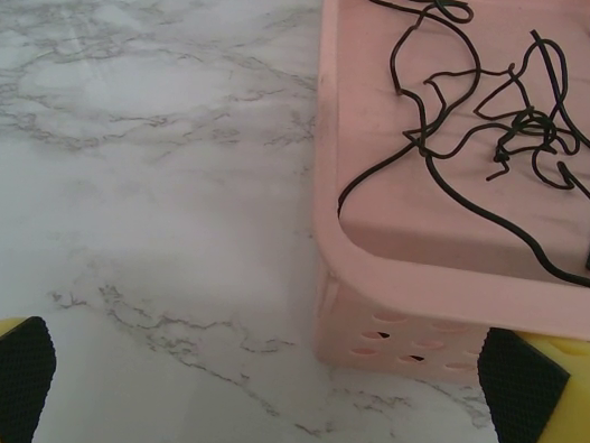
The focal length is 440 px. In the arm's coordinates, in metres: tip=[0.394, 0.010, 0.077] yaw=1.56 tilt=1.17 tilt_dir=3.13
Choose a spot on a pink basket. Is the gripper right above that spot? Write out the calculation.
Pink basket: pixel (390, 243)
Going straight down, the gripper lands at: (263, 417)
Offset right in the image ≈ 0.052 m
Offset up in the image ≈ 0.069 m
Image right, in the arm's axes = (cos(yaw), sin(yaw)) = (cos(1.56), sin(1.56)) = (0.011, 1.000)
Image up, in the arm's axes = (-sin(yaw), cos(yaw)) = (-1.000, 0.011)
Move = offset right · image right + offset up · image up = 0.052 · (0.011, 1.000) + 0.069 · (-1.000, 0.011) = (-0.068, 0.053) m
New position = tip + move = (0.394, 0.010) + (-0.068, 0.053) = (0.326, 0.063) m
Distance to move = √((-0.068)² + 0.053²) = 0.086 m
Lined up (within 0.02 m)? 0.086 ≥ 0.02, so no
